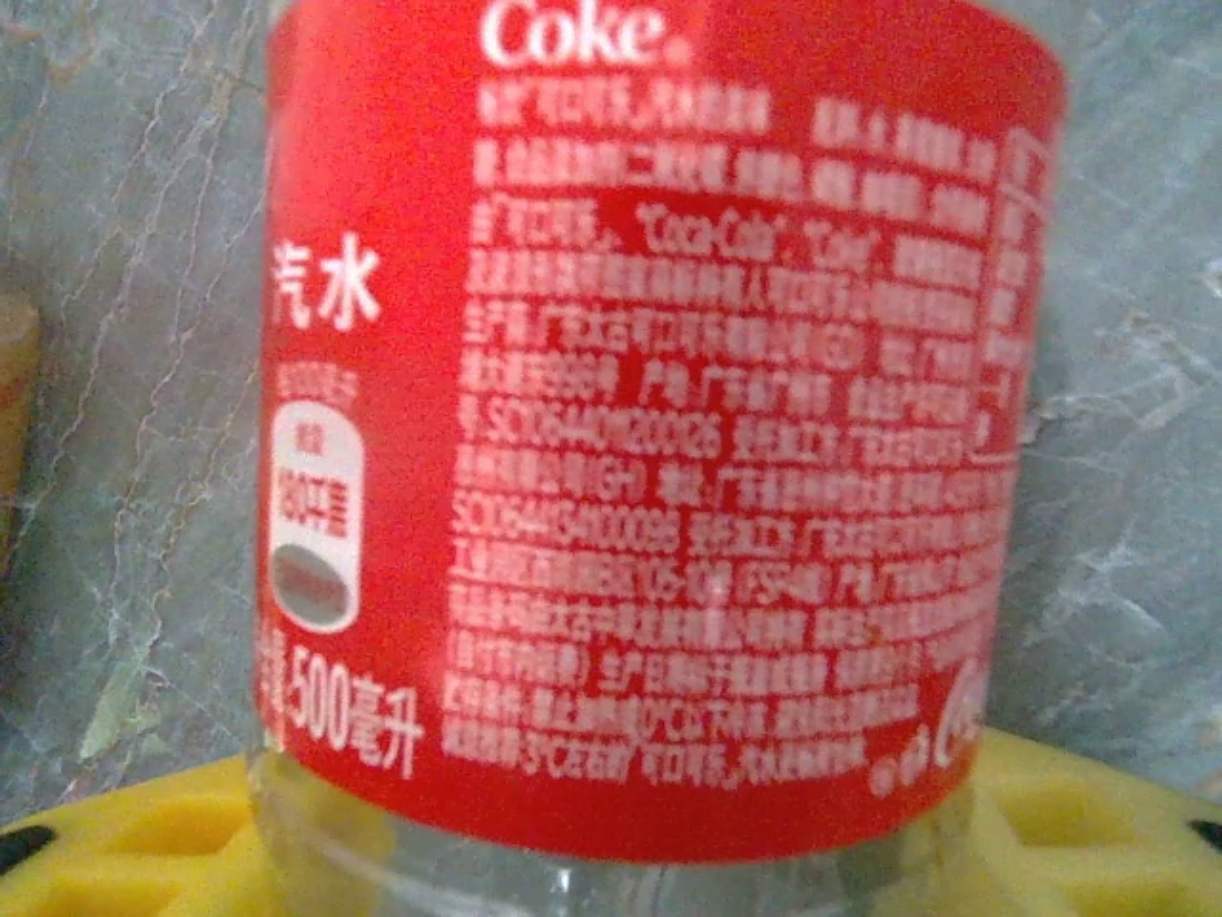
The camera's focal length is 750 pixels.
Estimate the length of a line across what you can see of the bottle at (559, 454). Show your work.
True size ≈ 5.9 cm
Edges: (265, 447), (1015, 467)
Size in the image = √((1015 - 265)² + (467 - 447)²) = 750 px
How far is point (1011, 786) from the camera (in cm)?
6.9
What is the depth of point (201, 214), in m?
0.126
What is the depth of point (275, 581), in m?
0.058
